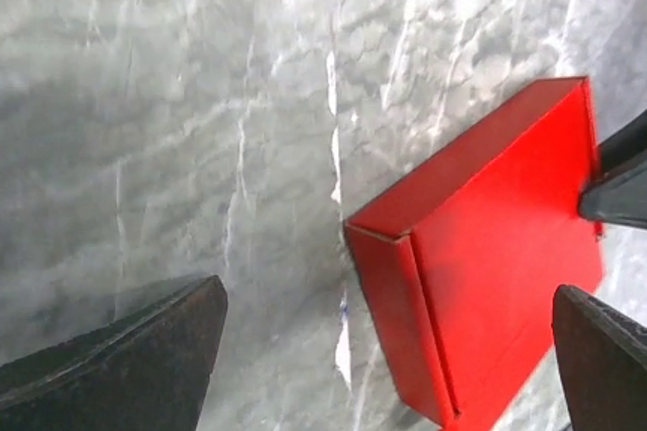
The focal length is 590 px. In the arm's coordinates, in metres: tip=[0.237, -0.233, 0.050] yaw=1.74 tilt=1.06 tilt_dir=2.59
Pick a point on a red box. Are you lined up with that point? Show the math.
Red box: pixel (465, 249)
Spot straight below the gripper: (286, 267)
Error right in the picture ≈ 0.054 m
Error up in the picture ≈ 0.002 m
Picture right, in the arm's axes = (cos(yaw), sin(yaw)) = (cos(1.74), sin(1.74)) = (-0.168, 0.986)
Picture up, in the arm's axes = (-sin(yaw), cos(yaw)) = (-0.986, -0.168)
Move = error right × picture right + error up × picture up = 0.054 × (-0.168, 0.986) + 0.002 × (-0.986, -0.168) = (-0.011, 0.053) m
New position = tip + move = (0.237, -0.233) + (-0.011, 0.053) = (0.226, -0.180) m
Length of the move = √((-0.011)² + 0.053²) = 0.054 m
Lined up (within 0.02 m)? 0.054 ≥ 0.02, so no
